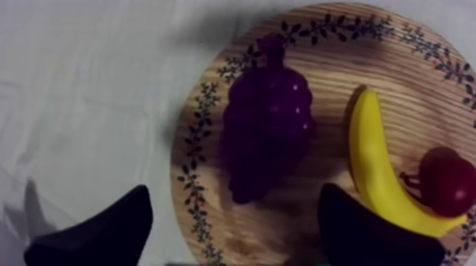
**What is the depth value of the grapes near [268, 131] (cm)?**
18.0 cm

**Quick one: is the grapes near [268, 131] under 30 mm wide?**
no

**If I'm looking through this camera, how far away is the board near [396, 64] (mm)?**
189 mm

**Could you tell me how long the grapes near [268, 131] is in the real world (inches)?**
5.1 in

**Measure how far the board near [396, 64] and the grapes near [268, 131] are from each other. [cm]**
11.7 cm

